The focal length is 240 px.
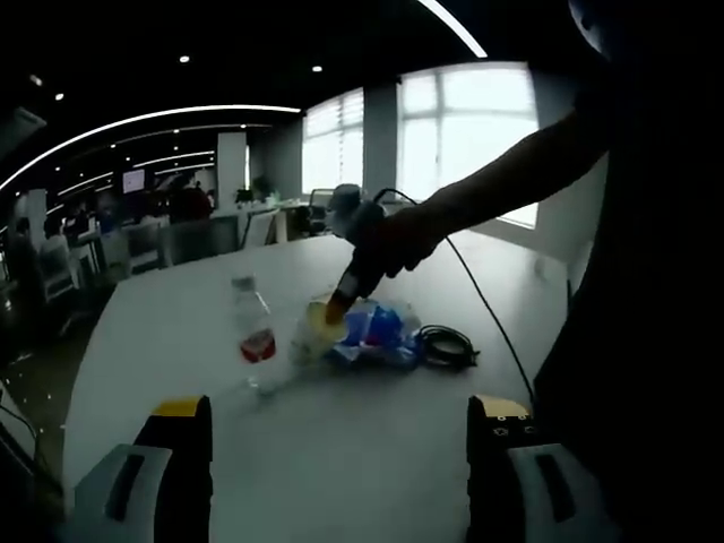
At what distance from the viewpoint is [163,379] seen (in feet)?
0.987

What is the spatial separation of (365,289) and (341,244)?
67.2cm

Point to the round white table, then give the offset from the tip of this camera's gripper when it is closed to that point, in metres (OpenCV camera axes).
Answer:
(373, 453), offset (0.025, 0.149, 0.106)

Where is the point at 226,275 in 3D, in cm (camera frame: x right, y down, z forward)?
(-41.8, -2.6, 70.3)

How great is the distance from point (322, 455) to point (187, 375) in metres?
0.276

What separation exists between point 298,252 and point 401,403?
2.291 feet

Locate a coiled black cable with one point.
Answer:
(449, 345)

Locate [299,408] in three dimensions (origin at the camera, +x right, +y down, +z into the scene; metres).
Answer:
(-0.076, 0.172, 0.290)

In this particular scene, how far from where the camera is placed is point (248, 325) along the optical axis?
0.282 meters

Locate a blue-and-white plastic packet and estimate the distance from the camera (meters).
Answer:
[379, 330], 0.424 meters

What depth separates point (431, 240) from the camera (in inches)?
10.40

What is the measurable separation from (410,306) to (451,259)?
378 mm

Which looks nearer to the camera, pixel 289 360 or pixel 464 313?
pixel 289 360

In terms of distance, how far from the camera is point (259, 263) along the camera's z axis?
0.797 metres

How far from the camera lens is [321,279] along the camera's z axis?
2.151 ft

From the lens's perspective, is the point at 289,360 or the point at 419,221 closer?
the point at 419,221

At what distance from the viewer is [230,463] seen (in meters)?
0.199

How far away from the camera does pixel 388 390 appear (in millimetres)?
319

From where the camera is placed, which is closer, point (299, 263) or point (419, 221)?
point (419, 221)

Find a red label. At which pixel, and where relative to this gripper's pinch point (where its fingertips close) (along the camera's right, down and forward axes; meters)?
(256, 336), offset (-0.126, 0.019, 0.164)

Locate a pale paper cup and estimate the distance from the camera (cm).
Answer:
(315, 335), 31.5 cm

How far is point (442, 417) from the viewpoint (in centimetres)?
26.8
